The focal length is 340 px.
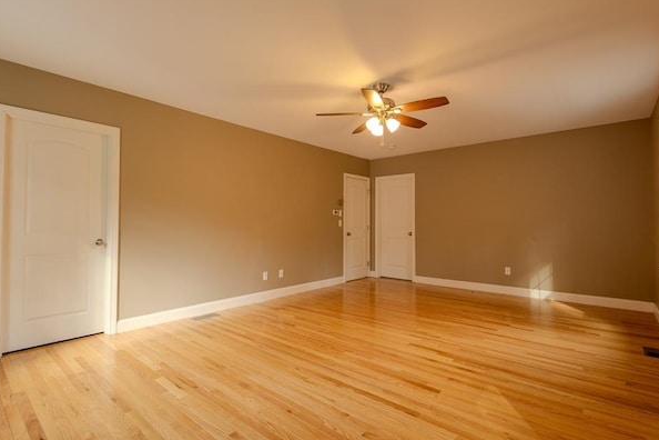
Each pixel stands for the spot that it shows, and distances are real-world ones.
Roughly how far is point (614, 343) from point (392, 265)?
150 inches

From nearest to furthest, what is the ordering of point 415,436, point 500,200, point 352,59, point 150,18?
point 415,436
point 150,18
point 352,59
point 500,200

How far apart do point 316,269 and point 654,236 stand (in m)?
4.61

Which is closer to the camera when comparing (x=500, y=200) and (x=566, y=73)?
(x=566, y=73)

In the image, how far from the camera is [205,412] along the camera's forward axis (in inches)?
80.2

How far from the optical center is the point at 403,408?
6.82 feet

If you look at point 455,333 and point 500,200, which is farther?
point 500,200

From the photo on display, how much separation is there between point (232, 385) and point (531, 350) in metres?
2.57

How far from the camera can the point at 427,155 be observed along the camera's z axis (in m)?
6.17

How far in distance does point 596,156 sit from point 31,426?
6336 millimetres

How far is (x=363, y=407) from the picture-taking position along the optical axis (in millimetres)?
2097

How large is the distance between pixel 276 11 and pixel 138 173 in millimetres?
2394

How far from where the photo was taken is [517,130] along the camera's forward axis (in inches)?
190

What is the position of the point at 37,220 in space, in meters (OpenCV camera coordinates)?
(-2.63, 0.00, 3.02)

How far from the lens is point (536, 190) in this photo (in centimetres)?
508

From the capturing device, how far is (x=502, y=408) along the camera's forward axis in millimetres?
2091

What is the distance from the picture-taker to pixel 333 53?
265 cm

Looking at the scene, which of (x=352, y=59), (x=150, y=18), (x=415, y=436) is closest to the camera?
(x=415, y=436)

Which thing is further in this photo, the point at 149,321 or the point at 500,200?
the point at 500,200

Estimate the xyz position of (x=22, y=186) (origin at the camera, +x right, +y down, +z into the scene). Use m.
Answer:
(-2.68, -0.30, 2.93)

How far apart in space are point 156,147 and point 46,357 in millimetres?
2215

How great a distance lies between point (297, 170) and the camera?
17.9 feet

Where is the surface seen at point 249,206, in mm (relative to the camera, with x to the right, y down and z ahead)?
(-1137, -200, 4731)
